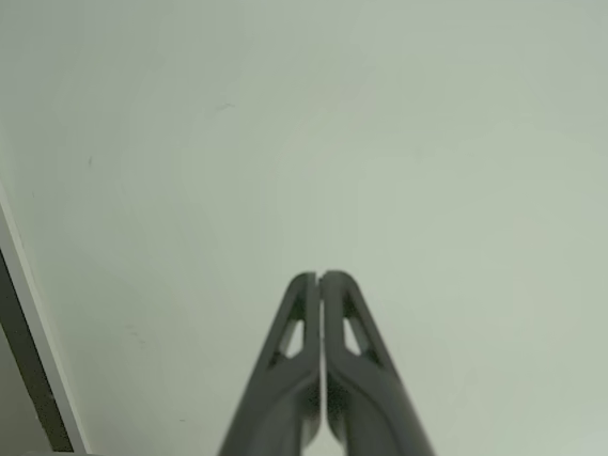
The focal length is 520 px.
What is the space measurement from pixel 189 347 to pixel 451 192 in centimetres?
46.3

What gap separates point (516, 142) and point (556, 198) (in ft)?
0.323

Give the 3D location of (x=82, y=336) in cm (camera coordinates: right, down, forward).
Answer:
(-34.9, 17.4, 81.7)

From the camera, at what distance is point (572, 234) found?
695 millimetres

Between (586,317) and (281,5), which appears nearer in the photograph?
(281,5)

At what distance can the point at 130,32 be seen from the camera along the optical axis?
1.953 ft

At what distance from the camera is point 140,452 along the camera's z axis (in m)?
0.944

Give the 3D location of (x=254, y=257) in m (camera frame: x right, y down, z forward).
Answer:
(-0.068, 0.044, 0.733)

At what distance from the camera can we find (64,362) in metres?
0.846

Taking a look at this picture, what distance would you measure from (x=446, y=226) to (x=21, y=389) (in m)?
0.735

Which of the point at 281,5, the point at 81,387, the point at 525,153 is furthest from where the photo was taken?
the point at 81,387

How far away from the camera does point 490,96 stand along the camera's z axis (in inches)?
24.20

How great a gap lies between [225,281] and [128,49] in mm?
333

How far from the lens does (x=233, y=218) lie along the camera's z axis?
70.6 cm

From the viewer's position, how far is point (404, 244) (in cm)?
71.4

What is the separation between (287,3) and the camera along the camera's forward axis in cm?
57.6

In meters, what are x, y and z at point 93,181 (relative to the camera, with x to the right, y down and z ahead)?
(-0.275, -0.061, 0.686)

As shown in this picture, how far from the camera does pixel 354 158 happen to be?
659 millimetres

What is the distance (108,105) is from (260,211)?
22.9 centimetres

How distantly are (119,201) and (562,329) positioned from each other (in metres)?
0.668

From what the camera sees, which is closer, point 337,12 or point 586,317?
point 337,12

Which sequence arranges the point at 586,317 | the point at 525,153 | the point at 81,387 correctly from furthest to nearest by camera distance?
1. the point at 81,387
2. the point at 586,317
3. the point at 525,153

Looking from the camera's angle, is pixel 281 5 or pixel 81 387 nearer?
pixel 281 5
